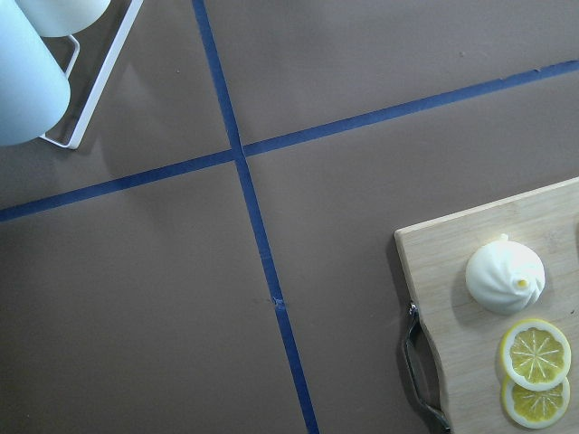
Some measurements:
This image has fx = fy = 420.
point column 5, row 49 or point column 343, row 361 nearer to camera
point column 5, row 49
point column 364, row 420 further than 850 mm from cam
no
From where this photo was taken, how far away is point column 232, row 61? [mm] Roughly is fine.
356 mm
What distance separates point column 503, row 100 from the camera? [mm] Roughly is fine.
361 mm
